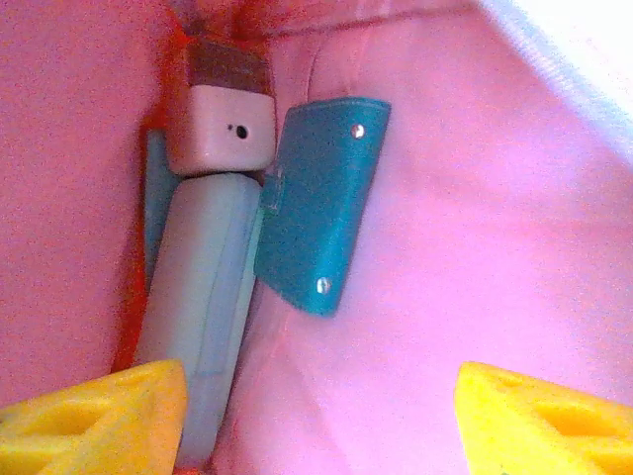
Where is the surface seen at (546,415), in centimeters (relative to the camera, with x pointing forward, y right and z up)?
(7.0, 4.1, -3.3)

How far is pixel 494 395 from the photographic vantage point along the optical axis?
0.245 ft

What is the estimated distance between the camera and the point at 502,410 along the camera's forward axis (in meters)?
0.071

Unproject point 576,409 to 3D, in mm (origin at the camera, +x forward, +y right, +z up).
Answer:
(70, 47, -32)

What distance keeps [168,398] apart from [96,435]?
0.025 m

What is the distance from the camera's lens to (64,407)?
0.070 m

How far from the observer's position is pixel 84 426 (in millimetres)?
72

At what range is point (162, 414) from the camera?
8.1 centimetres

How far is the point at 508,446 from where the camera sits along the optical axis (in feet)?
0.228

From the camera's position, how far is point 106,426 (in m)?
0.063

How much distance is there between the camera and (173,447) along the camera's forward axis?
0.280 feet
